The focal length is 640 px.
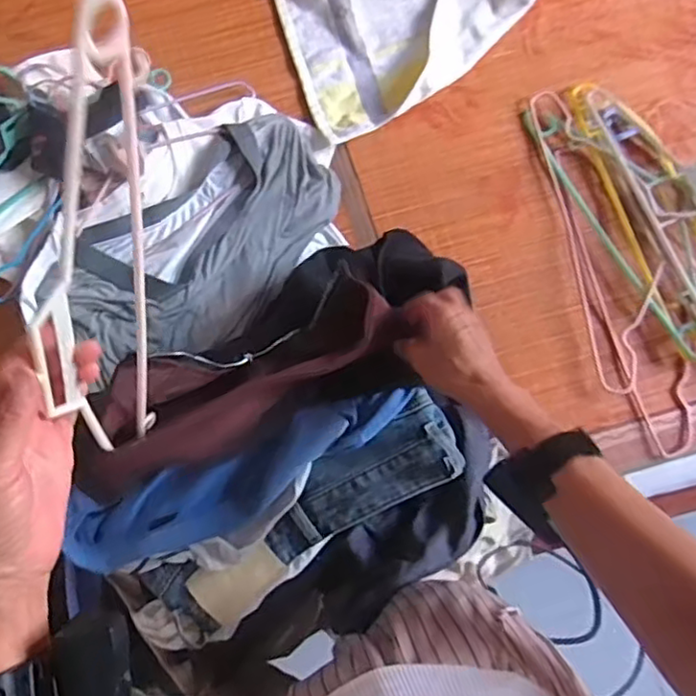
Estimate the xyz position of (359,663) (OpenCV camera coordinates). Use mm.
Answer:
(3, 201, 428)

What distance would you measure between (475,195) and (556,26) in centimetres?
28.6

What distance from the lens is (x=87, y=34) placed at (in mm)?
253

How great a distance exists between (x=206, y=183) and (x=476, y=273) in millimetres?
360

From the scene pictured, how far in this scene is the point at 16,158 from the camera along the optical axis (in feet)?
2.424

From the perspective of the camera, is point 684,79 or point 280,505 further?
point 684,79

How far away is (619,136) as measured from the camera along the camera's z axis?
0.879m

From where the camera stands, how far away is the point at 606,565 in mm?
437

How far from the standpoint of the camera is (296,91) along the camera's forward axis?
2.747ft

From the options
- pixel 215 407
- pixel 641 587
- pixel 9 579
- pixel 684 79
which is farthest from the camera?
pixel 684 79

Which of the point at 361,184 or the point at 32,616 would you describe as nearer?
the point at 32,616

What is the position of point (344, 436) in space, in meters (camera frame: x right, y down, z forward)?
(-0.009, 0.083, 0.619)

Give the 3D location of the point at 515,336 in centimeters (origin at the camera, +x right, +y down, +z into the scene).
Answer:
(19.5, -1.8, 82.1)

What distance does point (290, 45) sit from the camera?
85.3 centimetres

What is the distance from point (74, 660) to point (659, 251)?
78.7 centimetres

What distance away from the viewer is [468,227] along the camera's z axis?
842mm

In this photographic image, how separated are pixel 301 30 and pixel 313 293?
17.15 inches

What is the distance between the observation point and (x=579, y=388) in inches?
32.29

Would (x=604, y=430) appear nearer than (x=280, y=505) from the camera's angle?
No

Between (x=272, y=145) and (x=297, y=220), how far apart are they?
0.110 metres

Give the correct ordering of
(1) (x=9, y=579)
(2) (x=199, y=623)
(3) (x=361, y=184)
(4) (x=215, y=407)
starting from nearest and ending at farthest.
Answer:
(1) (x=9, y=579) → (4) (x=215, y=407) → (2) (x=199, y=623) → (3) (x=361, y=184)

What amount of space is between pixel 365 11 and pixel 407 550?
69.4 cm

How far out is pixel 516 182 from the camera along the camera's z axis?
2.835ft
